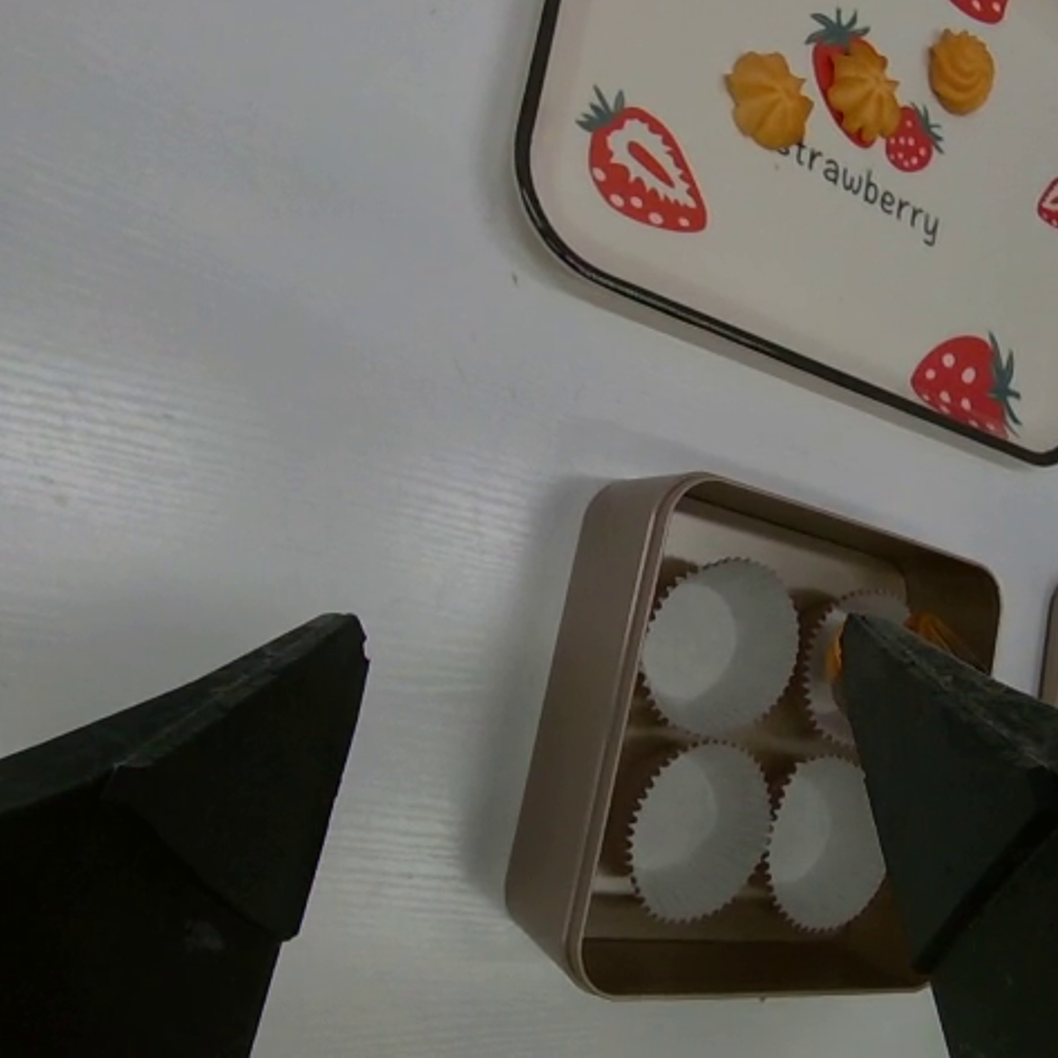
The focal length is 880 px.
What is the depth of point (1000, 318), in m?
0.47
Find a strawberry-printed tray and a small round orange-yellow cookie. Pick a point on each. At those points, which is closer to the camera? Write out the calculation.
Strawberry-printed tray: at (913, 253), depth ~ 43.6 cm
Small round orange-yellow cookie: at (770, 101), depth ~ 37.5 cm
Comparison: 37.5 < 43.6
Closer: small round orange-yellow cookie
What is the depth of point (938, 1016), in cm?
10.6
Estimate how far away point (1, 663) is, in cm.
25.3
